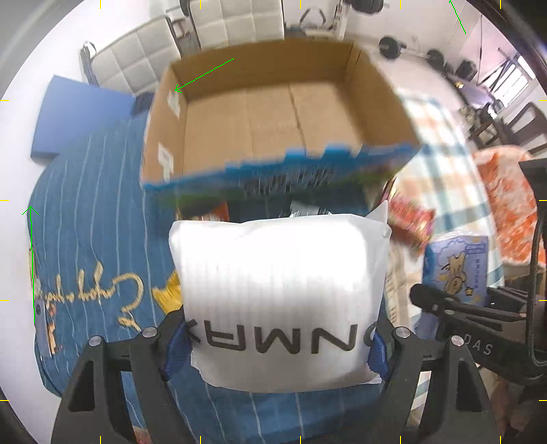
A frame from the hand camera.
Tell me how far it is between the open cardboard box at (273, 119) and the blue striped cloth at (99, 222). Approx. 0.36 m.
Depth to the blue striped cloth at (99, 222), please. Approx. 0.28 m.
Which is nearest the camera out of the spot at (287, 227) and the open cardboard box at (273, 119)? The spot at (287, 227).
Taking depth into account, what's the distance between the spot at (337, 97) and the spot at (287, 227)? Approx. 0.34 m.
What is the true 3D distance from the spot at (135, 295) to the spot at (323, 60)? Approx. 0.50 m.
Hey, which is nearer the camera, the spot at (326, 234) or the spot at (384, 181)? The spot at (326, 234).
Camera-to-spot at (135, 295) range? Approx. 0.27 m.
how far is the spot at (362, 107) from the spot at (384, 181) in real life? Approx. 0.14 m.
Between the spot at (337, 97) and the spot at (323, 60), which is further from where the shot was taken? The spot at (337, 97).
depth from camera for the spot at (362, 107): Approx. 0.29 m.
